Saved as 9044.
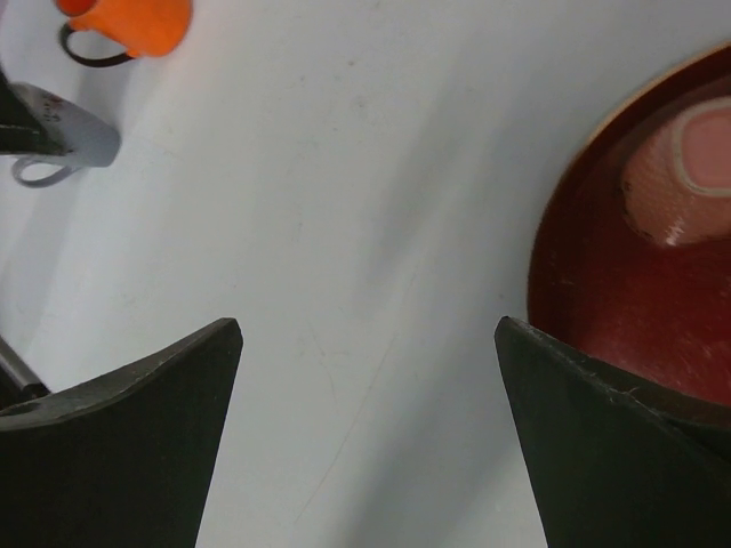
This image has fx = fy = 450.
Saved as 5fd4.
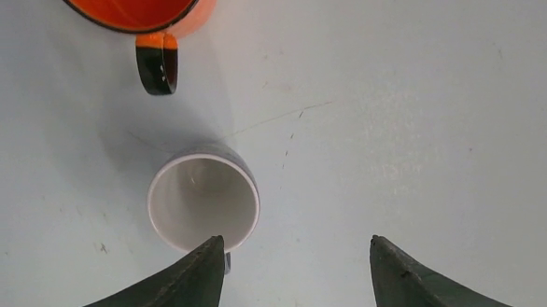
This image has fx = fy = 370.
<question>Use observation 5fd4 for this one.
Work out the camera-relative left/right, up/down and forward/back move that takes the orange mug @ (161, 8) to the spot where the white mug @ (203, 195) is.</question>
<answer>right by 19 millimeters; down by 133 millimeters; forward by 47 millimeters</answer>
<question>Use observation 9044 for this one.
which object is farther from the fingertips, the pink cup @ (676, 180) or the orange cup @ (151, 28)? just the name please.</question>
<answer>the orange cup</answer>
